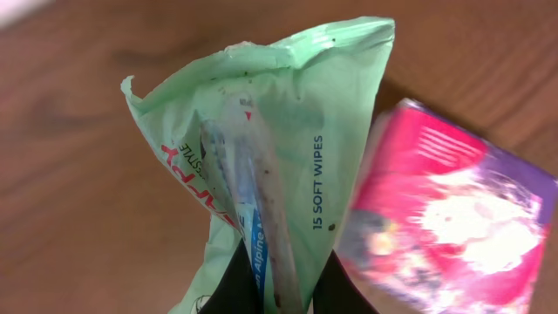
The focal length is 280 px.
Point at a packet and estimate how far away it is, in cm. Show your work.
Position in the image: (442, 240)
Edges: (365, 177), (537, 271)
Apparent span = √((537 - 365)² + (271 - 177)²) = 196 px
Physical span ≈ 13.1 cm
Depth = focal length × physical span / apparent span = 280 × 13.1 / 196 = 18.7 cm
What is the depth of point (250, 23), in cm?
23.8
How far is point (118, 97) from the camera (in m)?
0.22
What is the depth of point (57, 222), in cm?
20.6
